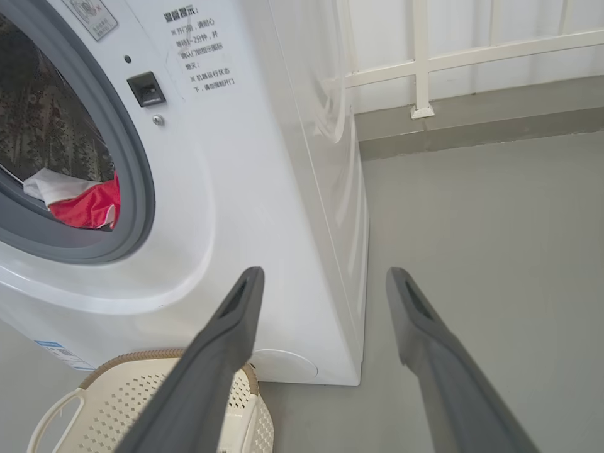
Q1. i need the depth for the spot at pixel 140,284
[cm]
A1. 40.2 centimetres.

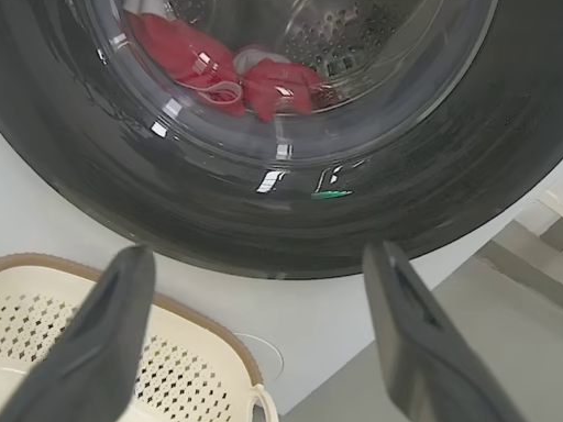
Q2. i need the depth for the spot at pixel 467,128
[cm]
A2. 43.6 centimetres.

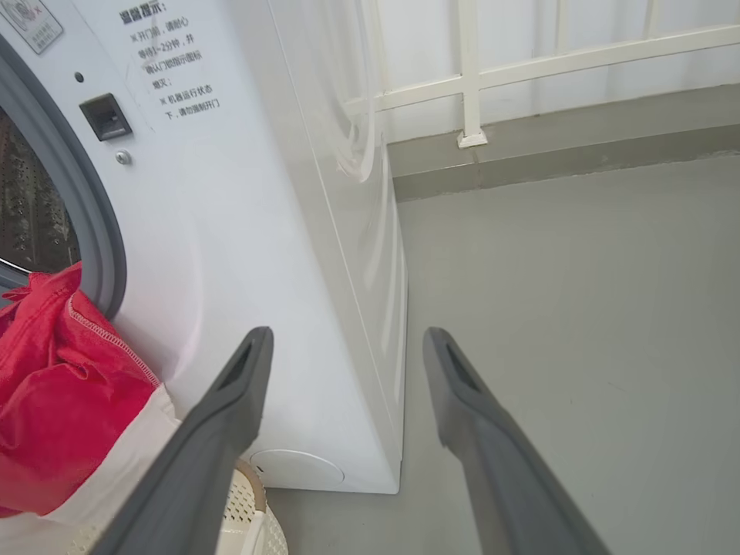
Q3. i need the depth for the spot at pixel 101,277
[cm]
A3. 27.2 centimetres.

